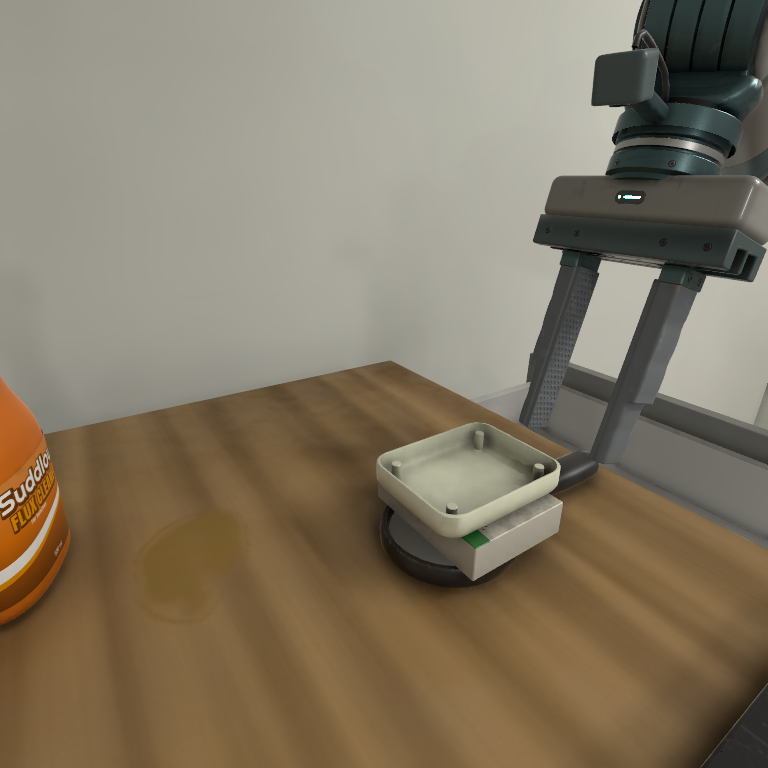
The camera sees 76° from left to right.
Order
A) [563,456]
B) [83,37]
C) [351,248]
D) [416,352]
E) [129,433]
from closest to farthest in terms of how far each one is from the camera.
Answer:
[563,456]
[129,433]
[83,37]
[351,248]
[416,352]

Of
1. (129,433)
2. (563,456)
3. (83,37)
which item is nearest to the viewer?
(563,456)

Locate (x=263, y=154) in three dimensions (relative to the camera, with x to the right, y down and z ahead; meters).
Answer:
(-0.163, -0.310, 0.661)

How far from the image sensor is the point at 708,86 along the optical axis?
276mm

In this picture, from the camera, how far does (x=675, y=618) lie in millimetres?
253

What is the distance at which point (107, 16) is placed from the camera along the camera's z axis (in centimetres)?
52.6

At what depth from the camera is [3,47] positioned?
489 millimetres

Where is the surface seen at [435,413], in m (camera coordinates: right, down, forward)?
(0.050, 0.029, 0.474)

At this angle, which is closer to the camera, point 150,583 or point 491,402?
point 150,583

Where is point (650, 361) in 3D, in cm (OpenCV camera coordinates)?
(16.1, -1.4, 29.6)

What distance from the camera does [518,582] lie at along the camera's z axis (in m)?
0.274

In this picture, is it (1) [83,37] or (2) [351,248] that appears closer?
(1) [83,37]

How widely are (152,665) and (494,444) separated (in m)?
0.230

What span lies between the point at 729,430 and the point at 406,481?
1.450ft

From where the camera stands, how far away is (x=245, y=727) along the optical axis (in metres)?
0.199

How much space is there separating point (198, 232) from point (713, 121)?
57.2cm

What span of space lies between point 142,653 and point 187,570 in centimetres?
5.2

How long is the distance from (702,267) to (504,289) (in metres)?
0.742

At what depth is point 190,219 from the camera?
2.087 ft

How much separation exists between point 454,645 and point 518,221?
2.930 ft

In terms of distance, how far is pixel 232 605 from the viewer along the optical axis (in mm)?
256

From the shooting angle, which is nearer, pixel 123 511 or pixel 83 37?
pixel 123 511

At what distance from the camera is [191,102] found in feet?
1.951
